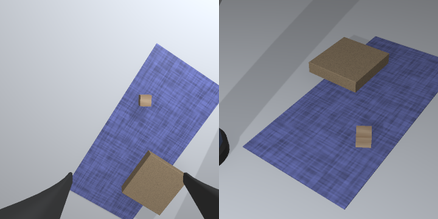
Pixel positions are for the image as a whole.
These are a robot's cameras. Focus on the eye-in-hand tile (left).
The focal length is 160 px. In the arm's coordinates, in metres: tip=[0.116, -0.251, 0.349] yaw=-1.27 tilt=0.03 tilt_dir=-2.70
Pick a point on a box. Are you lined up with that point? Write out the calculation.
Box: pixel (153, 183)
Where the gripper would land: (117, 112)
Gap right in the picture ~ 0.086 m
Gap up in the picture ~ -0.171 m
Picture right, in the arm's axes = (cos(yaw), sin(yaw)) = (cos(-1.27), sin(-1.27)) = (0.296, -0.955)
Picture up, in the arm's axes = (-sin(yaw), cos(yaw)) = (0.955, 0.296)
Move = gap right * picture right + gap up * picture up = 0.086 * (0.296, -0.955) + (-0.171) * (0.955, 0.296) = (-0.138, -0.133) m
Goal = tip + move = (0.116, -0.251) + (-0.138, -0.133) = (-0.022, -0.384) m
Distance to move = sqrt((-0.138)**2 + (-0.133)**2) = 0.192 m
Lined up (within 0.02 m)? 0.192 >= 0.02, so no
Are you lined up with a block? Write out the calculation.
Block: pixel (144, 100)
Where the gripper would land: (117, 112)
Gap right in the picture ~ 0.061 m
Gap up in the picture ~ 0.031 m
Picture right, in the arm's axes = (cos(yaw), sin(yaw)) = (cos(-1.27), sin(-1.27)) = (0.296, -0.955)
Picture up, in the arm's axes = (-sin(yaw), cos(yaw)) = (0.955, 0.296)
Move = gap right * picture right + gap up * picture up = 0.061 * (0.296, -0.955) + 0.031 * (0.955, 0.296) = (0.048, -0.049) m
Goal = tip + move = (0.116, -0.251) + (0.048, -0.049) = (0.164, -0.300) m
Distance to move = sqrt(0.048**2 + (-0.049)**2) = 0.069 m
Lined up (within 0.02 m)? 0.069 >= 0.02, so no
